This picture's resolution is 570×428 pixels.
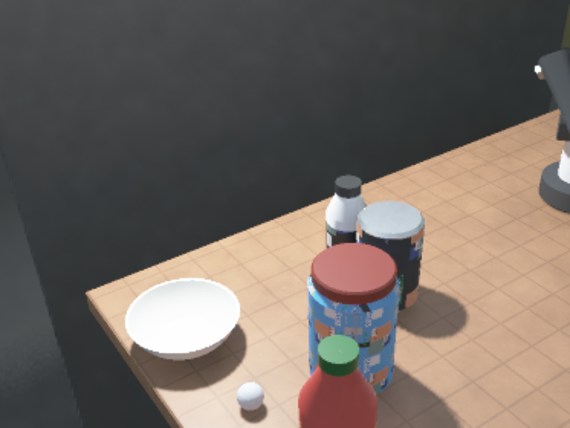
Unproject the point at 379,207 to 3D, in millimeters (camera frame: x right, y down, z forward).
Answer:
(106, -8, 794)

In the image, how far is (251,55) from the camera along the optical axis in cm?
111.3

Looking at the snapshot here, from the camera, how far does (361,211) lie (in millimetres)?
790

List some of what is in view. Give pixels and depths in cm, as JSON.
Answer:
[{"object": "bowl", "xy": [182, 318], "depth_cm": 80.6}, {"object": "jar", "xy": [355, 306], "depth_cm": 63.2}]

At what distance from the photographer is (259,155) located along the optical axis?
3.964ft

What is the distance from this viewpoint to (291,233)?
952 millimetres

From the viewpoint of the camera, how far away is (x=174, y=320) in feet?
2.639

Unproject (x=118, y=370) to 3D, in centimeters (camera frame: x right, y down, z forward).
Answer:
(-29.3, 27.6, 124.4)

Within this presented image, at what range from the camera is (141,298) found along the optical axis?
789mm

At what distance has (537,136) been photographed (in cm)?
116.5

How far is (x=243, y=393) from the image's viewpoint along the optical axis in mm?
680
